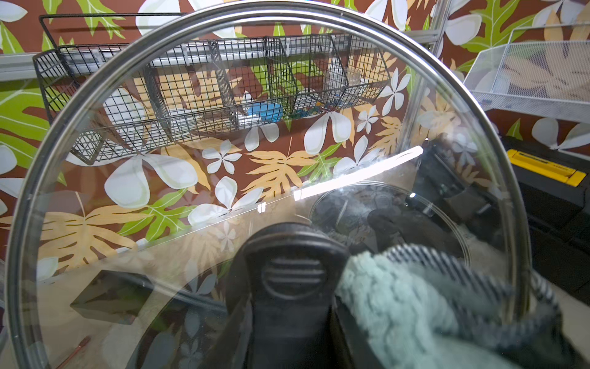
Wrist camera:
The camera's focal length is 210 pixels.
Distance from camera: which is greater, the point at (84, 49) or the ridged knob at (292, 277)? The point at (84, 49)
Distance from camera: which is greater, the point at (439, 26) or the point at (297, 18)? The point at (439, 26)
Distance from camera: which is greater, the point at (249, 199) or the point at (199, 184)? The point at (249, 199)
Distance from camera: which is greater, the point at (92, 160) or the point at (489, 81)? The point at (489, 81)
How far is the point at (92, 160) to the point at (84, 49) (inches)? 7.7 inches
